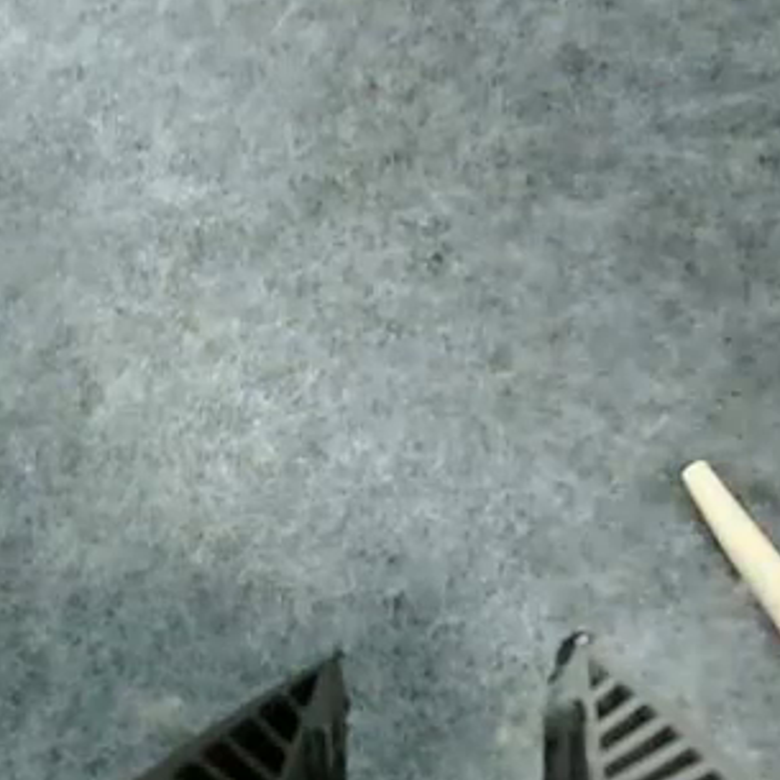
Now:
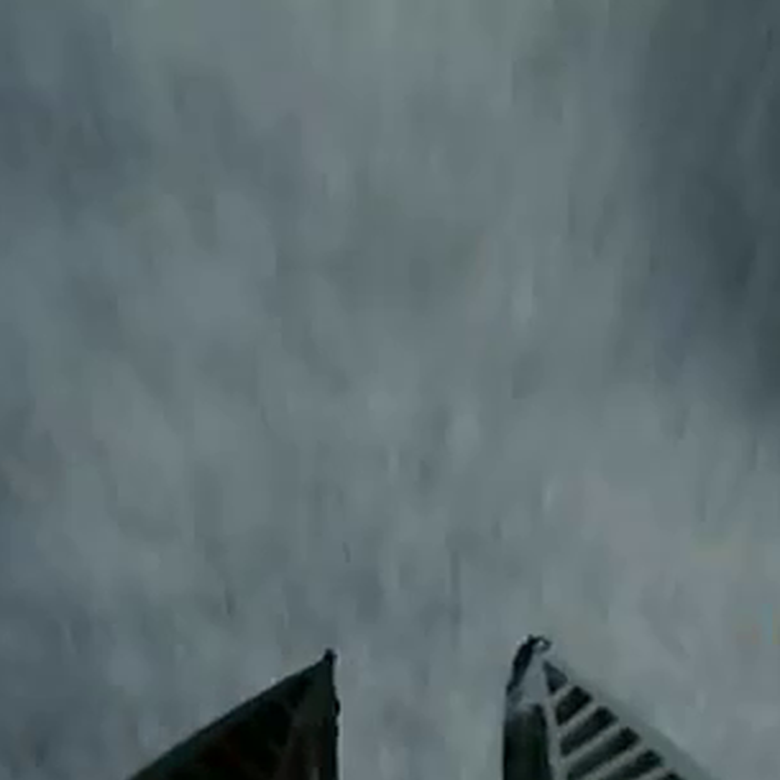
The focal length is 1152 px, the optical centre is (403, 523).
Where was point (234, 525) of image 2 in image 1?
out of view
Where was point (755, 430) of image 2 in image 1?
[567, 251]
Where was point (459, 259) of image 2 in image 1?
[76, 164]
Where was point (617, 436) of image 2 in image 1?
[355, 326]
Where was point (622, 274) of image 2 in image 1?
[310, 108]
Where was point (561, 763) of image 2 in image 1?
on the gripper
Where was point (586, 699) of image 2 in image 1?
on the gripper
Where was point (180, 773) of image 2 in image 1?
on the gripper
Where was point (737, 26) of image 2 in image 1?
out of view
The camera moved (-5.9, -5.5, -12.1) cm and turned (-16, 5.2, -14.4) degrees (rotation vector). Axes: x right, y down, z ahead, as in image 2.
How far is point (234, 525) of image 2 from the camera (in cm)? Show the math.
In image 1: out of view, so can't triangulate
Depth by eye: about 28.0 cm
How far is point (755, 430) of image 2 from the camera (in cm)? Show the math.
In image 1: (567, 251)
Lens distortion: small
With the camera's turn undone = (567, 251) rotated by (16, -5.2, 14.4) degrees = (585, -70)
Shift in y = -70 - 430 = -500 px
Pixels from centre = -70 - 523 = -593 px
Depth = (focal length * move down - pixels from centre * move ahead) / shift = (1152 * (-5.5) - (-593) * (-12.1)) / (-500) = (-6336 - 7175.3) / (-500) = -13511.3 / (-500) = 27.0 cm
